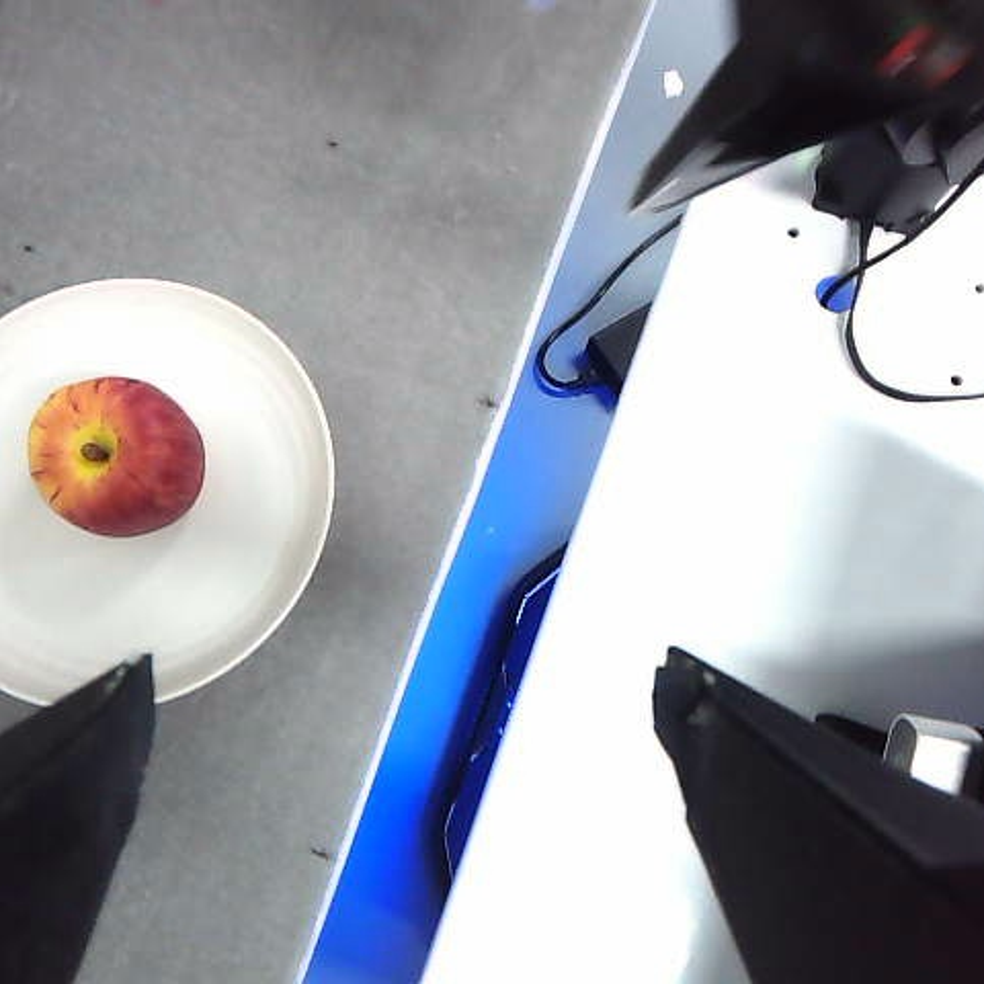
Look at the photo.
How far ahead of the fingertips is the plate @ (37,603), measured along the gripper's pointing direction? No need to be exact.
Looks like 27 cm.

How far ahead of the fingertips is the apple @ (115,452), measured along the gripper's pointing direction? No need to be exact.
Looks like 25 cm.

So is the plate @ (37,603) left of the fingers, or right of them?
It's left for the plate @ (37,603).

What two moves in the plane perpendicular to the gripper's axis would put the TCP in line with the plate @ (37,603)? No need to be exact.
Go 17 cm left and 13 cm down.

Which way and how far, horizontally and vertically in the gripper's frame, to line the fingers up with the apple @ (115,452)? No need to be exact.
Shift 12 cm left and 5 cm down.

